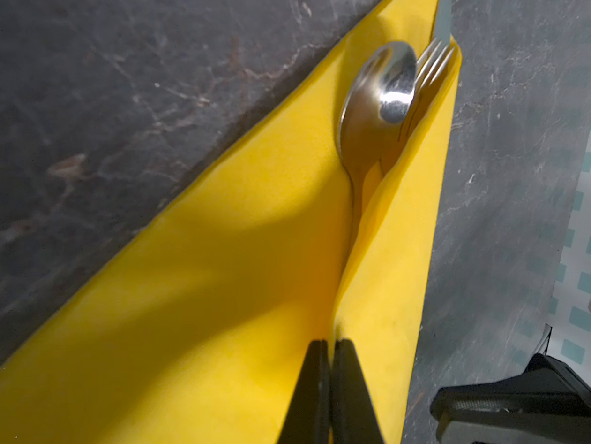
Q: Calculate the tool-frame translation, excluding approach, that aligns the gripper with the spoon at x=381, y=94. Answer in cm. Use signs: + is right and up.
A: (2.0, 6.3)
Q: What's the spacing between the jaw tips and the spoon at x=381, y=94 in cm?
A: 8.2
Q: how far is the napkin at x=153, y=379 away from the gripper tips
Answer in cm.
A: 4.7
